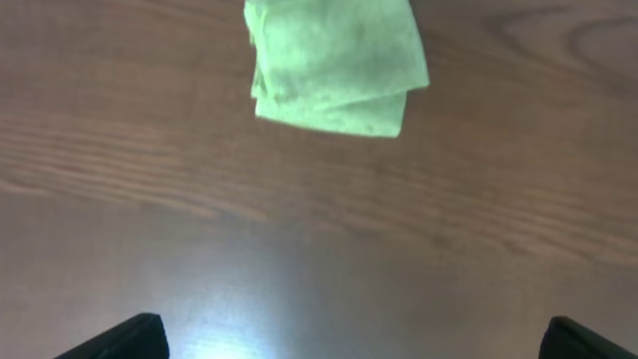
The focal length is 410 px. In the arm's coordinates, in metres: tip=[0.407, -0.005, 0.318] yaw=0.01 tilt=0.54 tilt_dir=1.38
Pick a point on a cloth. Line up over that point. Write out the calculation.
Cloth: at (330, 23)
Spot straight below the gripper: (309, 248)
Offset right in the image ≈ 0.015 m
Offset up in the image ≈ 0.215 m
Image right, in the arm's axes = (cos(yaw), sin(yaw)) = (cos(0.01), sin(0.01)) = (1.000, 0.010)
Image up, in the arm's axes = (-sin(yaw), cos(yaw)) = (-0.010, 1.000)
Move = offset right · image right + offset up · image up = 0.015 · (1.000, 0.010) + 0.215 · (-0.010, 1.000) = (0.013, 0.215) m
Target = tip + move = (0.407, -0.005) + (0.013, 0.215) = (0.420, 0.210) m
Length of the move = √(0.013² + 0.215²) = 0.215 m
Lined up before moving (within 0.02 m)? 0.215 ≥ 0.02, so no
